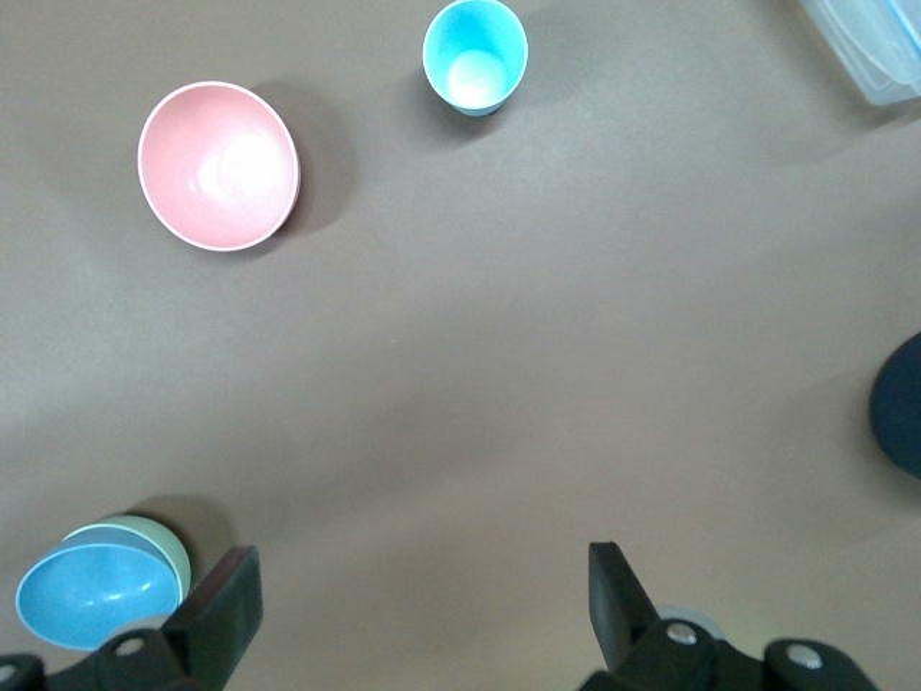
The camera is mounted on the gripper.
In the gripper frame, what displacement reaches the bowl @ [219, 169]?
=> 20.4 cm to the left / 18.0 cm up / 35.6 cm forward.
